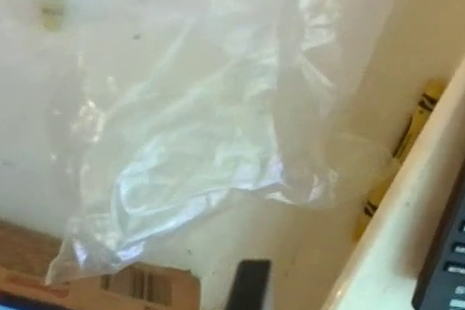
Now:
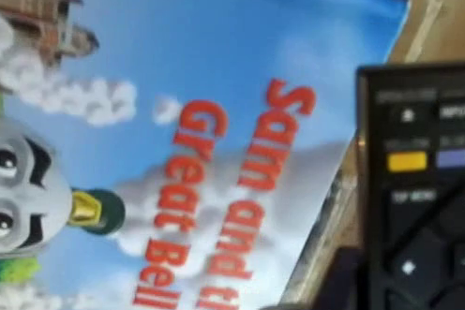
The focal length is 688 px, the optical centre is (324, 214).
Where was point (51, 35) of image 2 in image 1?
out of view
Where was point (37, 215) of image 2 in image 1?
out of view
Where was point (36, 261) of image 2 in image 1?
out of view
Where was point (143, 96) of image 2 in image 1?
out of view
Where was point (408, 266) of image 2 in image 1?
out of view
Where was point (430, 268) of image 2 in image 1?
out of view
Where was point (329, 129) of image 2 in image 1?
out of view
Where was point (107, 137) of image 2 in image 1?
out of view
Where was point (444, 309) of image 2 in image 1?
out of view
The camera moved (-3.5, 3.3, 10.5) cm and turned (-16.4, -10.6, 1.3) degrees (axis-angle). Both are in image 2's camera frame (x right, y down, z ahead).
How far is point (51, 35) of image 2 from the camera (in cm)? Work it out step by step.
Match in image 1: out of view, so can't triangulate
Estimated depth ~ 19.6 cm
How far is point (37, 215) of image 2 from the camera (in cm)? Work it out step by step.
Match in image 1: out of view, so can't triangulate
Estimated depth ~ 24.2 cm
